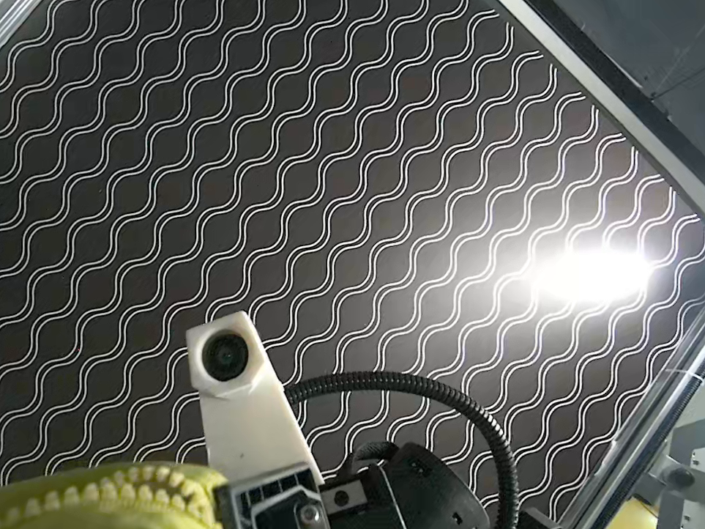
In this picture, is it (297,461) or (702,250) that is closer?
(297,461)

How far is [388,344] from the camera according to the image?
63.9 centimetres

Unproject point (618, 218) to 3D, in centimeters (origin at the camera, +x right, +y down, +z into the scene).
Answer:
(33.0, -5.2, 73.6)

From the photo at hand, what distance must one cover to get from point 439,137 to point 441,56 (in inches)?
3.84

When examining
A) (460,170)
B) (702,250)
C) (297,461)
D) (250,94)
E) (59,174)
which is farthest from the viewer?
(702,250)

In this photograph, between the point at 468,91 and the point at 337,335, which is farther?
the point at 468,91

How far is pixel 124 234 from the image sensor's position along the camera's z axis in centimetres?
55.9

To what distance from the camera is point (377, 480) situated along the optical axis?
0.626 ft

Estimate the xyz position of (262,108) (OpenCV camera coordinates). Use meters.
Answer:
(-0.117, -0.183, 0.616)

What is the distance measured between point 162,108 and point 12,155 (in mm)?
191

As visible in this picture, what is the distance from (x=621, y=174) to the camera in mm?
741

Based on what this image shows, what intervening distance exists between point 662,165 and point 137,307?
2.299 ft

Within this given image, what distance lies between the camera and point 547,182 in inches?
27.97

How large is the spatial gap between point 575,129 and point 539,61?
0.095 meters

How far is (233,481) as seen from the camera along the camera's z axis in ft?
0.502

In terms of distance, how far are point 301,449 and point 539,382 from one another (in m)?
0.587

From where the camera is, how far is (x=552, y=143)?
0.716 metres

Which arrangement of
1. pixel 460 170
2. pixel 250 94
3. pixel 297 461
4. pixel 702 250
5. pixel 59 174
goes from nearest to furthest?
pixel 297 461, pixel 59 174, pixel 250 94, pixel 460 170, pixel 702 250

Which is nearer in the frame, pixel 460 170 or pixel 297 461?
pixel 297 461

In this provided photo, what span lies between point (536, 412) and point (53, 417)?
61.0 centimetres

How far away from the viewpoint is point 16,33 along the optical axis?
1.757 ft

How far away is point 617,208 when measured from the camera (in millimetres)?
737

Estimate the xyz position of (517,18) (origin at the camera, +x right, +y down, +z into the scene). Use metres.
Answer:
(0.199, -0.292, 0.712)
